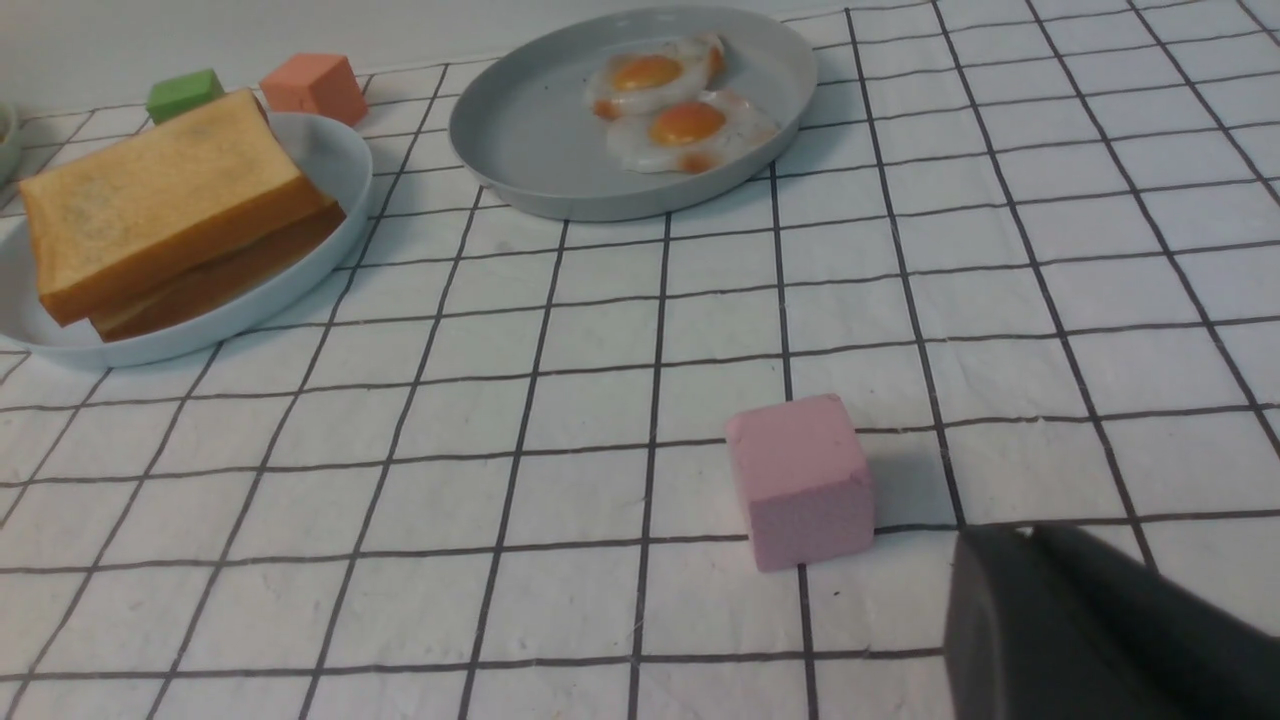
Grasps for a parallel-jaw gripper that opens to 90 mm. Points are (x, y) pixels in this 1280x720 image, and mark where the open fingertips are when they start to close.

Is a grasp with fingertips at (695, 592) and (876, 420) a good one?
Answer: Yes

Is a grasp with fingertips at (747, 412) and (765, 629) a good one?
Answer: Yes

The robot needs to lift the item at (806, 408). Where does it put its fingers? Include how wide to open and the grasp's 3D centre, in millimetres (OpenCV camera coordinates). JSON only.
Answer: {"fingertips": [[704, 523], [893, 484]], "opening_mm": 58, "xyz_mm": [42, 39, 275]}

